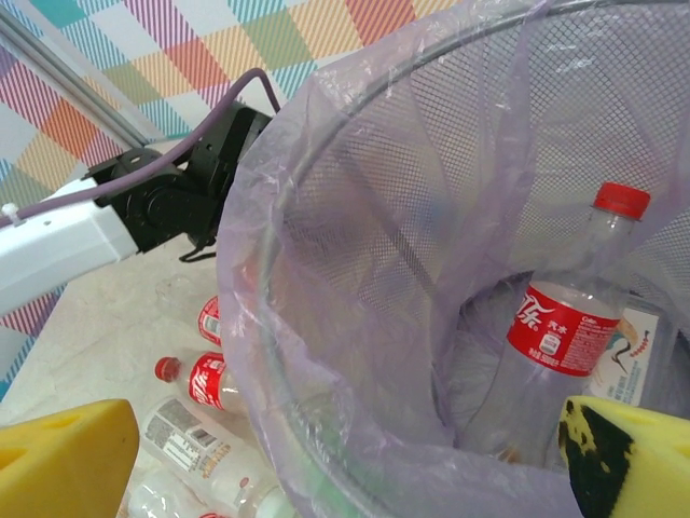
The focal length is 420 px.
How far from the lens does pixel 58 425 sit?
78 millimetres

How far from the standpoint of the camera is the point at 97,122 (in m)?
0.90

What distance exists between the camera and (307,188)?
0.730ft

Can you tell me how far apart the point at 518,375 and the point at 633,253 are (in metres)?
0.13

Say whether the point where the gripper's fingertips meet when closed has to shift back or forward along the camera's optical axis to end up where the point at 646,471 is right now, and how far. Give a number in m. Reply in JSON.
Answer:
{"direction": "back", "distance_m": 0.025}

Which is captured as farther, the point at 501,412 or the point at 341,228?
the point at 501,412

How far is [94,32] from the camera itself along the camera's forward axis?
0.73 metres

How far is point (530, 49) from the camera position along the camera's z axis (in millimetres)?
222

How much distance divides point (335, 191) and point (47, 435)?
192 mm

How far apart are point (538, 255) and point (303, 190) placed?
264 mm

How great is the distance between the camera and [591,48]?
0.22m

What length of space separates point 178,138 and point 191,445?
2.227 ft

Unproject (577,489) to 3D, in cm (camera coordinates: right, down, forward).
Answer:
(4.9, 4.8, 8.7)

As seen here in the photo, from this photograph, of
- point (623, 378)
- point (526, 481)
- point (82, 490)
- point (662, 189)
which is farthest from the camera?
point (623, 378)

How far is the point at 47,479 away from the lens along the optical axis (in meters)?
0.07

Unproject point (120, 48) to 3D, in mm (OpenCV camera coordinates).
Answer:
(-389, -375, 742)

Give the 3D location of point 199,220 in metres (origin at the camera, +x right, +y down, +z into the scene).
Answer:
(-0.117, -0.033, 0.354)

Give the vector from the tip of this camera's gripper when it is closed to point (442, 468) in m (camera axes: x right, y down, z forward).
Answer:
(0.036, 0.041, 0.061)

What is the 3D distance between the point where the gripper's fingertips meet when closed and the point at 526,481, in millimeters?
100

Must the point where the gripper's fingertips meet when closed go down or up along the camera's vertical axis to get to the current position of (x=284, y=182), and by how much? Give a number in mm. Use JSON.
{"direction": "up", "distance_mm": 73}

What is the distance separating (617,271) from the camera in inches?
11.06

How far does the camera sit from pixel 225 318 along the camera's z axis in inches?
7.15

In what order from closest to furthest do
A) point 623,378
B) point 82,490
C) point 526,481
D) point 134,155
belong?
point 82,490, point 526,481, point 623,378, point 134,155

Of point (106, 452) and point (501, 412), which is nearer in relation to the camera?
point (106, 452)

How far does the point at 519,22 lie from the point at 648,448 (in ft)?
0.71

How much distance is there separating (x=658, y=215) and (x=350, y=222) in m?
0.21

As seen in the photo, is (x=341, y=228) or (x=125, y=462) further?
(x=341, y=228)
